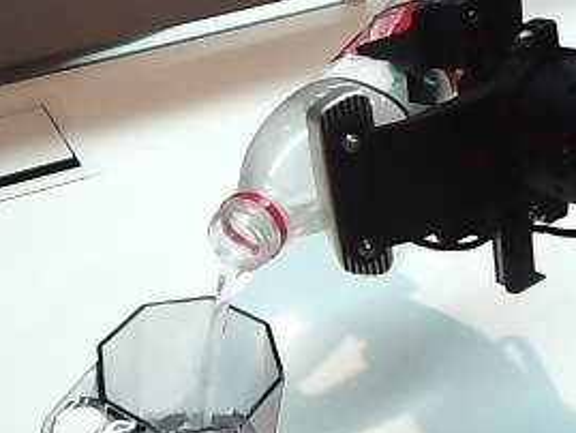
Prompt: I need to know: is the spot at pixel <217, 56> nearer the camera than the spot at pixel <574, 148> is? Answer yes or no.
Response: no

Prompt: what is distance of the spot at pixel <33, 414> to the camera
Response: 51 centimetres

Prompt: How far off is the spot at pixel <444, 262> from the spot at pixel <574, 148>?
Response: 24 centimetres

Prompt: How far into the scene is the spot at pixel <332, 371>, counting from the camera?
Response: 54 centimetres

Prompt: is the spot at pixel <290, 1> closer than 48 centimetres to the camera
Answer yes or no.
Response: no

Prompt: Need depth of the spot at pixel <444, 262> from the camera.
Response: 62 centimetres

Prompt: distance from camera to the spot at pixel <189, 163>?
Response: 70 centimetres

